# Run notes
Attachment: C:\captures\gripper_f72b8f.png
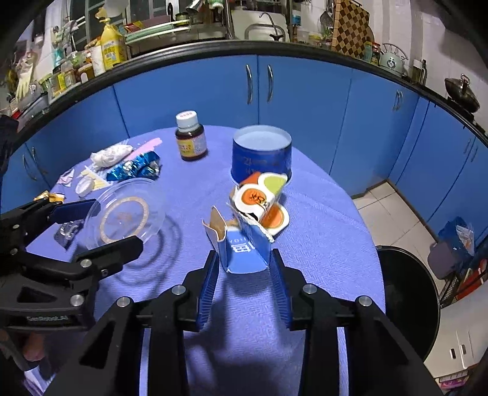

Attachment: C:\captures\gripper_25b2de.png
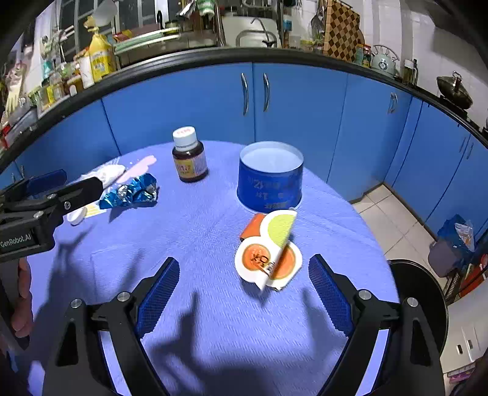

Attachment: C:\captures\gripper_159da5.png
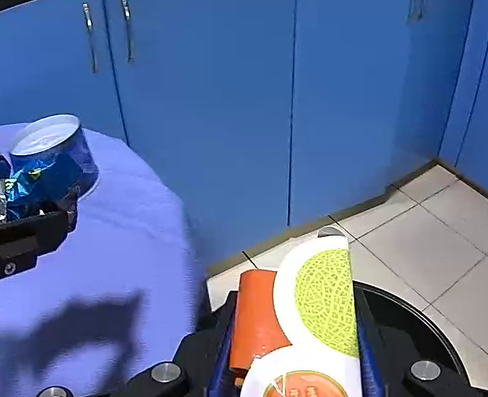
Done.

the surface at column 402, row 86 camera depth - 960 millimetres.
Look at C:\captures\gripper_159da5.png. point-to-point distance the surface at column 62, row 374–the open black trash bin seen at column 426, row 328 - 259 millimetres.
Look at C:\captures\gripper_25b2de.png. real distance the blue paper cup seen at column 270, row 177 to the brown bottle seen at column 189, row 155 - 112 millimetres.
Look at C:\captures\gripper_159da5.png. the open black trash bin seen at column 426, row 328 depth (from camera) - 263 millimetres.
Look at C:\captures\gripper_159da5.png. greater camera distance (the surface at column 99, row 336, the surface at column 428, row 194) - The surface at column 428, row 194.
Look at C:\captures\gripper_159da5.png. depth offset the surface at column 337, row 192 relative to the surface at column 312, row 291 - 968 millimetres.
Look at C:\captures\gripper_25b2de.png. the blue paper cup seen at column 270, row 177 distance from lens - 175 millimetres.
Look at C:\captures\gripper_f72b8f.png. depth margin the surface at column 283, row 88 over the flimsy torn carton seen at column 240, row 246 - 320 millimetres.
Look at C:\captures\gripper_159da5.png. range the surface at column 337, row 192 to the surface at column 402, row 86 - 354 millimetres.
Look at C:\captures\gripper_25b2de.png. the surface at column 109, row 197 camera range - 198 millimetres.
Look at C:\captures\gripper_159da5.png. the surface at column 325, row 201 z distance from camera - 1061 millimetres.
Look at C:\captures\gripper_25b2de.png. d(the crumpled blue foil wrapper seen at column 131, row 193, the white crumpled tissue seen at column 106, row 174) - 105 millimetres.
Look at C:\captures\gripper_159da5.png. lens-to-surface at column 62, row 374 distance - 180 millimetres.
